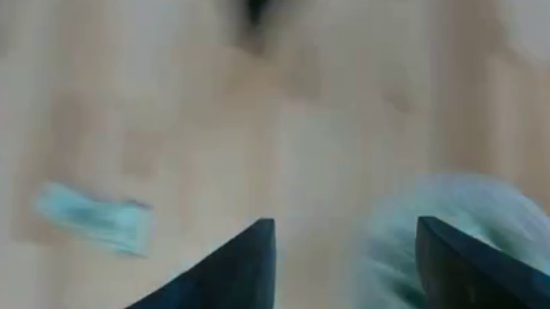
Is the gap between the camera and pixel (225, 154) smaller than 5.5 inches? Return a boolean.
=> False
Give me the depth of pixel (336, 155). I need it in inches.
=> 9.7 inches
What depth would a depth sensor at the camera report for pixel (59, 113) (inches)?
=> 10.7 inches
How far does pixel (357, 232) lie from the point of view of this shot (inches)?
=> 9.3 inches
does the camera sit more than 20 inches from pixel (99, 159)
Return a boolean.
=> False
Checking: how far is pixel (40, 154) from pixel (336, 155) (inches)?
=> 6.9 inches
What's the distance from my viewpoint to pixel (40, 154) (inches)?
=> 10.6 inches
